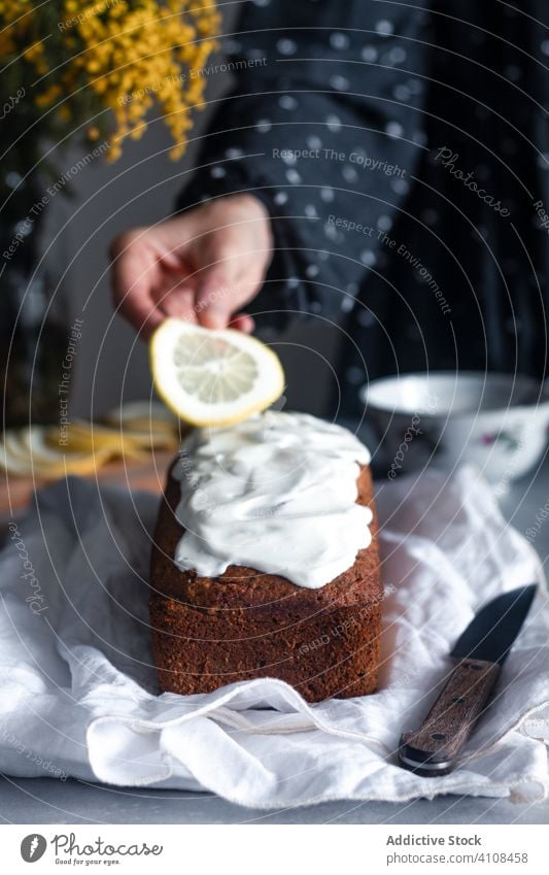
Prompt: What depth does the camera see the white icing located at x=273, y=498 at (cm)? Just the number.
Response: 64.9

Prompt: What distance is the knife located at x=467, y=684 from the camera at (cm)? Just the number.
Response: 60.8

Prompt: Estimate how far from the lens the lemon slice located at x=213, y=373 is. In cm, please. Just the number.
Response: 72.7

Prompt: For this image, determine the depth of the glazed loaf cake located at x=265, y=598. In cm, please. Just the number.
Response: 62.1

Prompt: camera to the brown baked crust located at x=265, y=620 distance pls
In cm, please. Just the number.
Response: 62.0

